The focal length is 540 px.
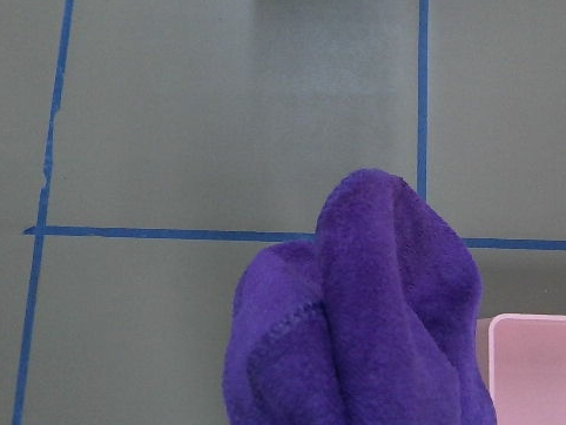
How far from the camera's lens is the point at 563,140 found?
56.2 cm

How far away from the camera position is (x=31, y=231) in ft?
1.95

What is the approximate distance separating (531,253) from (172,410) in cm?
40.0

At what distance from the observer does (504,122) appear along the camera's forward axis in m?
0.57

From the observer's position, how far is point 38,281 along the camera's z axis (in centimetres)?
58.6

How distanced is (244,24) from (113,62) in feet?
0.50

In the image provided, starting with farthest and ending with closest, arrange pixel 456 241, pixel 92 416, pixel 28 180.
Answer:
pixel 28 180
pixel 92 416
pixel 456 241

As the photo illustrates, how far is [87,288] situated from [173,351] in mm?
113

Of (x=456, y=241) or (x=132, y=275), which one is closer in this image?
(x=456, y=241)

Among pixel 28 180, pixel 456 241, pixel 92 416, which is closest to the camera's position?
pixel 456 241

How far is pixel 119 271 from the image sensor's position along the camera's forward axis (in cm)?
58.1

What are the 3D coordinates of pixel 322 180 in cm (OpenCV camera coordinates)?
(4.2, -3.5, 57.7)

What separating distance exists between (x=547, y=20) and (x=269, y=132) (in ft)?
1.09

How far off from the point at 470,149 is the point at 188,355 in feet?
1.20

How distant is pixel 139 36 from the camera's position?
618 millimetres

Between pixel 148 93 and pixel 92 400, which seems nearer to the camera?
pixel 92 400

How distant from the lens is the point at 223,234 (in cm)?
57.8

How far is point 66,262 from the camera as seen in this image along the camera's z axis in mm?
587

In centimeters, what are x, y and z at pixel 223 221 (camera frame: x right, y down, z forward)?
(-6.3, 0.9, 58.0)

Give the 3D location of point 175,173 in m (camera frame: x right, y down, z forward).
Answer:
(-0.115, -0.042, 0.591)

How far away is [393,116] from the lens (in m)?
0.58

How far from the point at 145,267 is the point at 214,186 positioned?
11.1cm

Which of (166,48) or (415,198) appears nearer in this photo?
(415,198)
